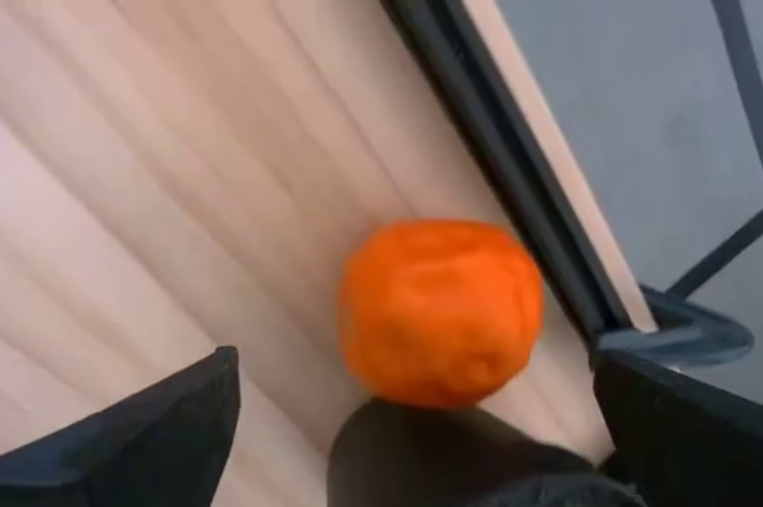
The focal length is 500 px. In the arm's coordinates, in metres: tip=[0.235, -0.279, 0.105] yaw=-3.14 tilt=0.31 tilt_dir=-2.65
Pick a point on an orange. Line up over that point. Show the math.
Orange: pixel (441, 286)
Going straight down, the gripper lands at: (356, 296)
Error right in the picture ≈ 0.024 m
Error up in the picture ≈ 0.005 m
Picture right, in the arm's axes = (cos(yaw), sin(yaw)) = (cos(-3.14), sin(-3.14)) = (-1.000, -0.002)
Picture up, in the arm's axes = (-sin(yaw), cos(yaw)) = (0.002, -1.000)
Move = error right * picture right + error up * picture up = 0.024 * (-1.000, -0.002) + 0.005 * (0.002, -1.000) = (-0.024, -0.005) m
New position = tip + move = (0.235, -0.279) + (-0.024, -0.005) = (0.211, -0.284) m
Distance to move = sqrt((-0.024)^2 + (-0.005)^2) = 0.025 m
Lined up already (within 0.02 m)? 0.025 >= 0.02, so no
